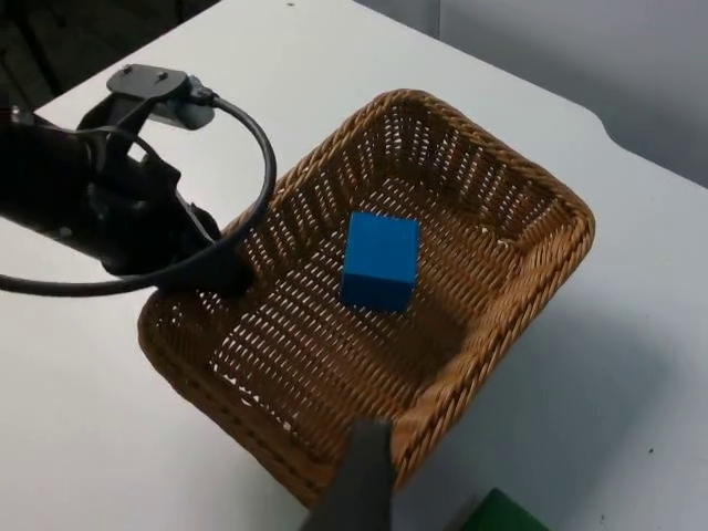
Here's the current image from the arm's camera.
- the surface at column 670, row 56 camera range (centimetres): 65.8
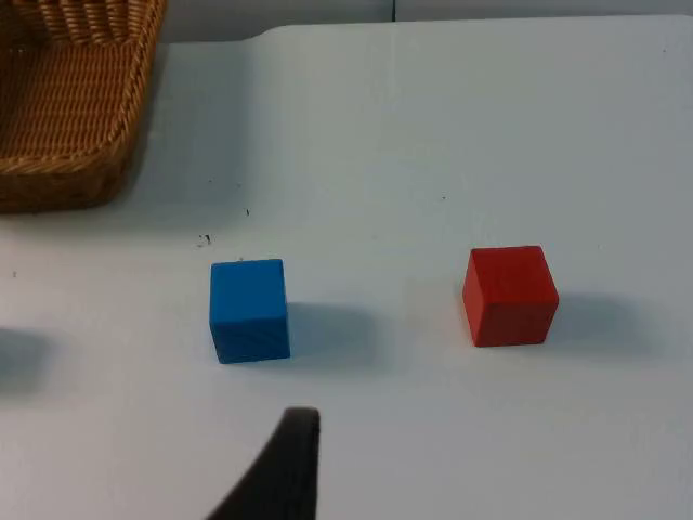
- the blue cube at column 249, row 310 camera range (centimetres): 42.0
